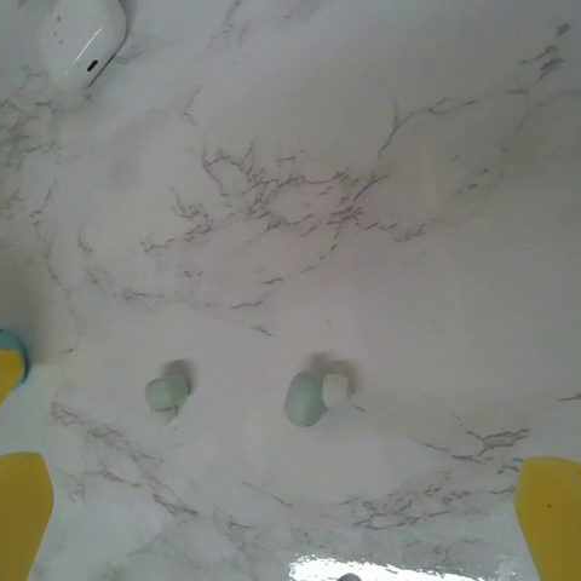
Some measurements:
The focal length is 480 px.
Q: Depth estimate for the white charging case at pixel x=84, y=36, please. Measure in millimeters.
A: 245mm
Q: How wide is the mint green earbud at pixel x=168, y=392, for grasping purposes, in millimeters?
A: 20mm
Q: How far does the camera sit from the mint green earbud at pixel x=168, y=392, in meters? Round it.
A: 0.22m
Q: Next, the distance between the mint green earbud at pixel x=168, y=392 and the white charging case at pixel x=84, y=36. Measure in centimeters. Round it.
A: 19cm
